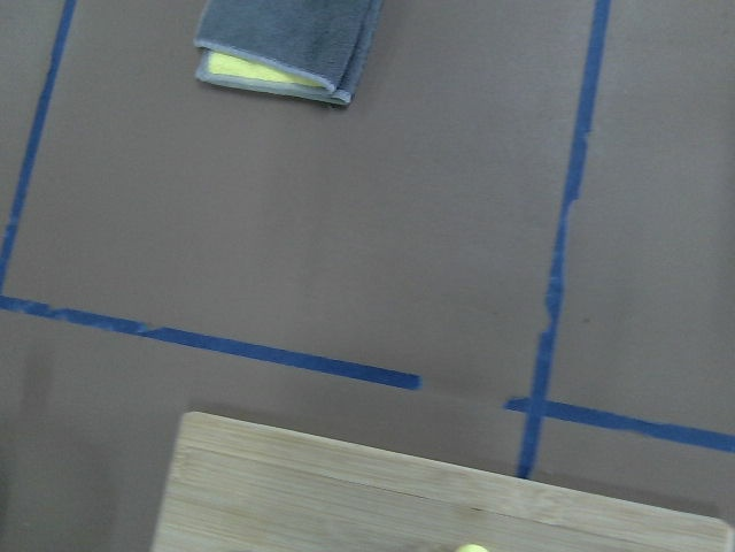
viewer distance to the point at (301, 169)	37.3 centimeters.
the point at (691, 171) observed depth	33.3 centimeters.
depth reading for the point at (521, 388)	33.1 centimeters.
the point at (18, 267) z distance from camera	39.7 centimeters.
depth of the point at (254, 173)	37.8 centimeters.
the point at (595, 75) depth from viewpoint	35.0 centimeters.
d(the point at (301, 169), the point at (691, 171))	25.4 centimeters.
